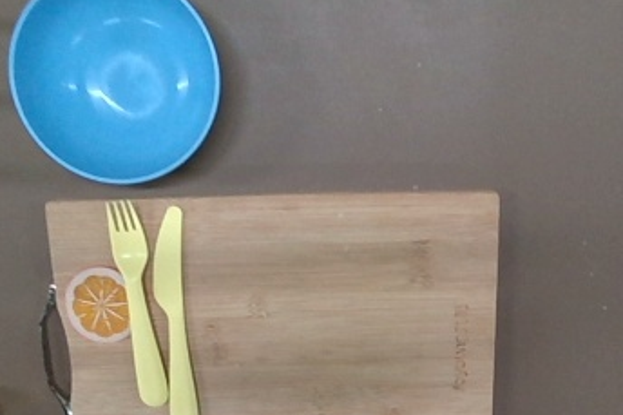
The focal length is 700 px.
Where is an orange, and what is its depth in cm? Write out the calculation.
Position in the image: (98, 299)
Edge pixels: (96, 267), (96, 341)
Size in the image = 341 - 267 = 74 px
Actual size: about 5.7 cm
Distance from the camera = focal length * actual size / size in the image = 700 * 5.7 / 74 = 53.9 cm
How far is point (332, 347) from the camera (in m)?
0.53
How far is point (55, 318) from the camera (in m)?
0.53
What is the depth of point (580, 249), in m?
0.53
